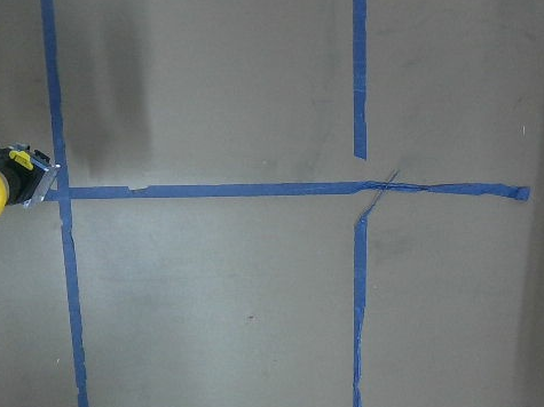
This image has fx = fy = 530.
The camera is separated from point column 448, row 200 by 16.5 in.
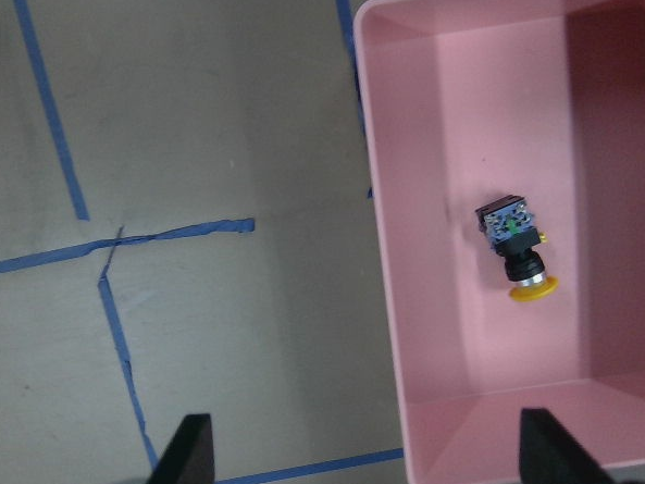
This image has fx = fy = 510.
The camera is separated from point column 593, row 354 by 16.8 in.
